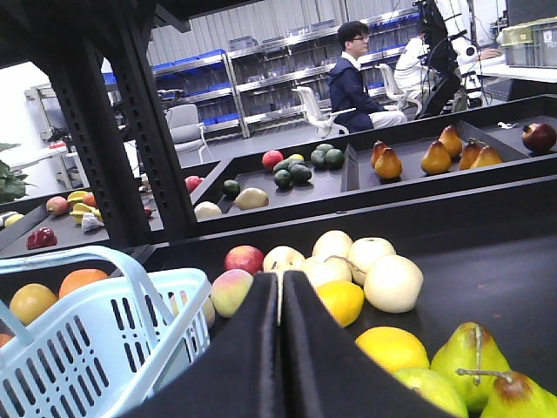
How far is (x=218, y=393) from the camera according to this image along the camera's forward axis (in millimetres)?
64

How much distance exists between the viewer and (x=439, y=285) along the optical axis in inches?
26.13

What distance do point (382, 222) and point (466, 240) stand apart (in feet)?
0.49

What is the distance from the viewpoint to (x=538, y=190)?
2.582 ft

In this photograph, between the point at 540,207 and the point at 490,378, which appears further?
the point at 540,207

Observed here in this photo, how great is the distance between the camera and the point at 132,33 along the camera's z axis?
2.815ft

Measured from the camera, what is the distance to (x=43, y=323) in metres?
0.50

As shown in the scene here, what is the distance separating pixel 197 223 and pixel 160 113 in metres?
0.26

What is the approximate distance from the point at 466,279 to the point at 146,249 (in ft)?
2.06

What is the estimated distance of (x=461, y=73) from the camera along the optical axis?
7.339 feet

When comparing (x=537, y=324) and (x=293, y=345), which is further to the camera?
(x=537, y=324)

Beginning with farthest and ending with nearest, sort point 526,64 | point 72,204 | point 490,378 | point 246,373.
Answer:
point 526,64, point 72,204, point 490,378, point 246,373

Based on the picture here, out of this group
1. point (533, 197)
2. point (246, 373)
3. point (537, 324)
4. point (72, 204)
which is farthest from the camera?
point (72, 204)

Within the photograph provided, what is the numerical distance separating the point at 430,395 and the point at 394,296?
0.711ft

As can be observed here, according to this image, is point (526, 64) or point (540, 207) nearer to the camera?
point (540, 207)

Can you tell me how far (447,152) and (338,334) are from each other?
116.6cm

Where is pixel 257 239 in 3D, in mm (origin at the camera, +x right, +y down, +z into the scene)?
(-40, 87, 878)

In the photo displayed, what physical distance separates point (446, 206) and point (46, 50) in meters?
0.81

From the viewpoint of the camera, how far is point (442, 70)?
7.700 feet

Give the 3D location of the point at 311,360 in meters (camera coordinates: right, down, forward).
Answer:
(0.006, 0.028, 0.075)

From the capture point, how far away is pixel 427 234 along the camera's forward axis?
2.750ft

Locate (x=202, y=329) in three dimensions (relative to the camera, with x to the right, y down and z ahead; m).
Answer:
(-0.086, 0.154, 0.499)

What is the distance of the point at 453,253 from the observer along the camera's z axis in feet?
2.45
